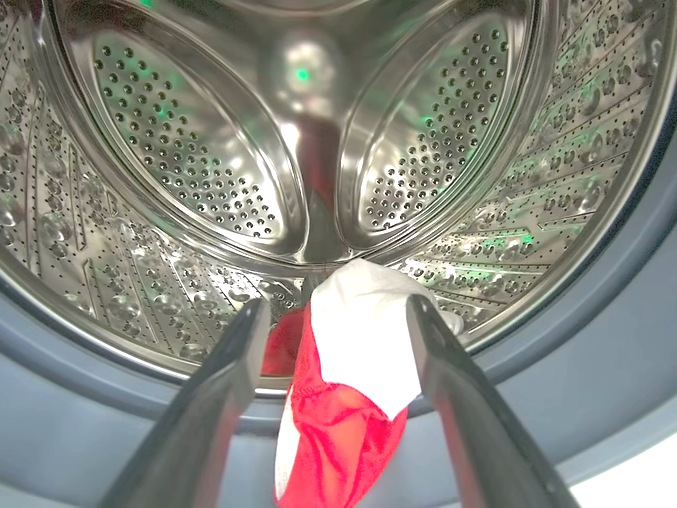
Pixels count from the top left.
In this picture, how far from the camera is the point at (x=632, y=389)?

About 12.0 centimetres

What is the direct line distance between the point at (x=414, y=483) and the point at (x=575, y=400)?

About 8.7 centimetres

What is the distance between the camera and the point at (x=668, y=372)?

About 11.0 centimetres

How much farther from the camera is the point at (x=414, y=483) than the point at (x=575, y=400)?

About 3.3 centimetres

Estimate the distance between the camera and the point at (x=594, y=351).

About 13.9 centimetres

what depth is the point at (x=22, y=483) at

About 13.0 centimetres

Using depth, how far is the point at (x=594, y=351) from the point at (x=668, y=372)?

About 3.0 centimetres

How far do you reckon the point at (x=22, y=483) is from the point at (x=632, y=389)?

About 23.5 centimetres

